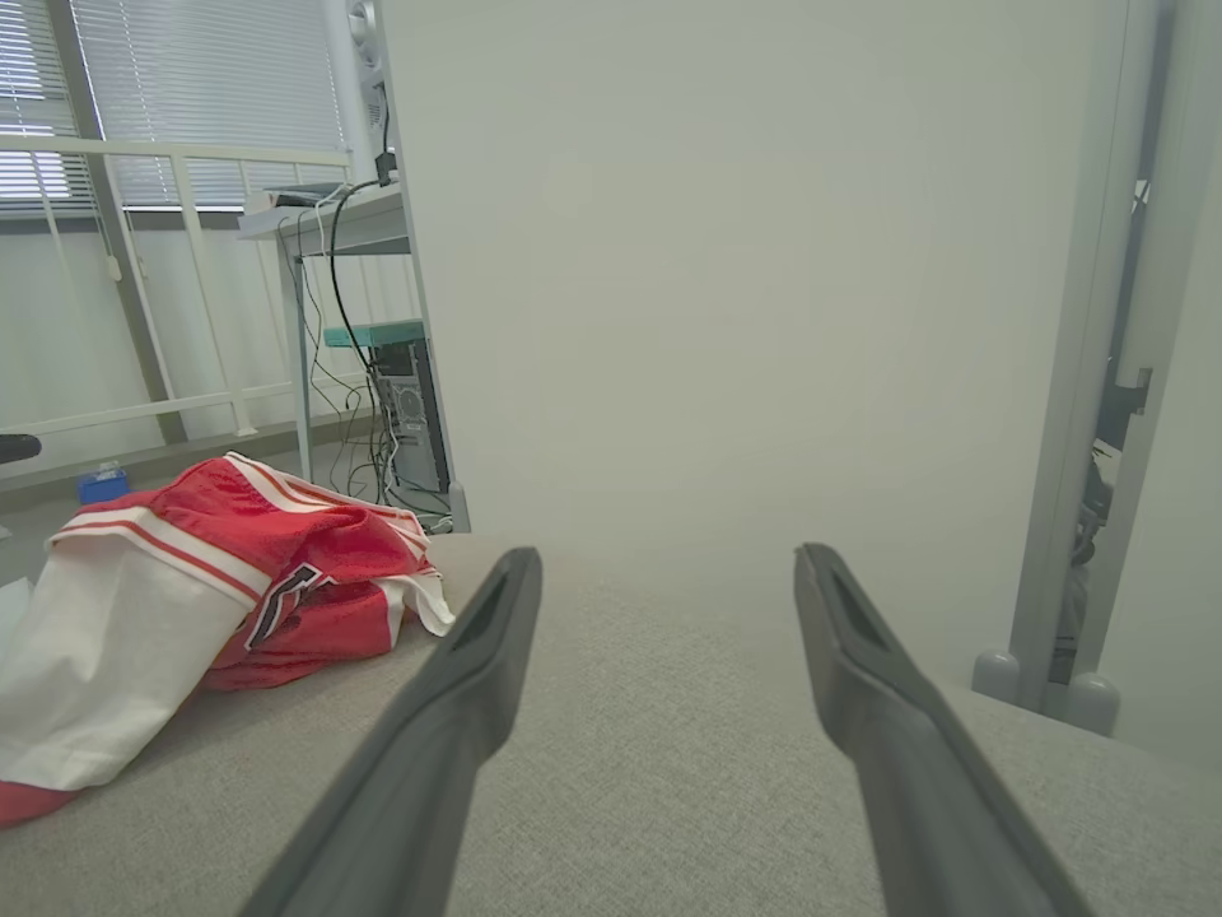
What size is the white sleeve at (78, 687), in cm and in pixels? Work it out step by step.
Physical span: about 10.8 cm
Edge pixels: (16, 782), (162, 561)
Span in pixels = sqrt((162 - 16)^2 + (782 - 561)^2) = 265 px
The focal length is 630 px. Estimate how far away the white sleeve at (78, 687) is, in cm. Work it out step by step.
Depth = focal length * physical span / span in pixels = 630 * 10.8 / 265 = 25.7 cm
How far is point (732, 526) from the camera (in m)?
0.704
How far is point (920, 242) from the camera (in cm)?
49.7
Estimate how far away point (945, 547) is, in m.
0.544
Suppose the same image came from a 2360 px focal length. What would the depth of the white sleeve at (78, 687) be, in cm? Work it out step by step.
Depth = focal length * physical span / span in pixels = 2360 * 10.8 / 265 = 96.2 cm
